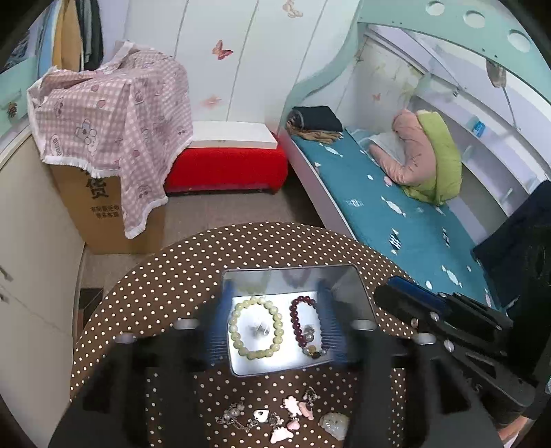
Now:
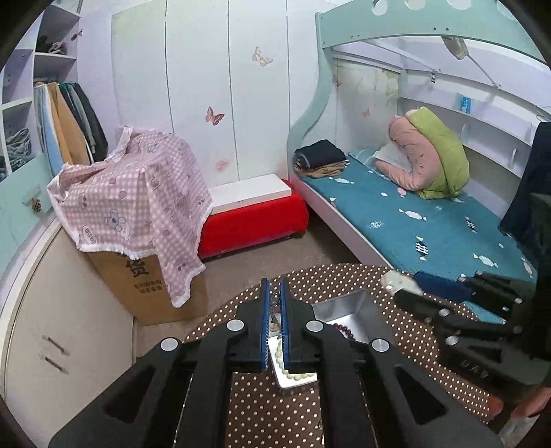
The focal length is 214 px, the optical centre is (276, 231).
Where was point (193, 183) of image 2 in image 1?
[179, 111]
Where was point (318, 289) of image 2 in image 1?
[292, 250]
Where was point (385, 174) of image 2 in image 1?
[376, 159]
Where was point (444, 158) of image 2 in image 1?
[440, 167]
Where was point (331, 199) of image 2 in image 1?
[316, 164]
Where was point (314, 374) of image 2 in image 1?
[272, 354]
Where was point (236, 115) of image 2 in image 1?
[244, 57]
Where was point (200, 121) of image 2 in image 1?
[206, 52]
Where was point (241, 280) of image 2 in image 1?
[202, 222]
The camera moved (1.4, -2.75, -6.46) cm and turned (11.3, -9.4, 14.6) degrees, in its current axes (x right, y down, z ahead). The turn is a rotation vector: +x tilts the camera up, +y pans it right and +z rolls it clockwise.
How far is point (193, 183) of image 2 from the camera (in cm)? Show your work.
Same point in image 1: (179, 111)
Lens distortion: too large to triangulate
Estimated depth ~ 116.1 cm
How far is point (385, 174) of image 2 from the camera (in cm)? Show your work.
Same point in image 1: (376, 159)
Lens distortion: too large to triangulate
Estimated depth ~ 136.8 cm
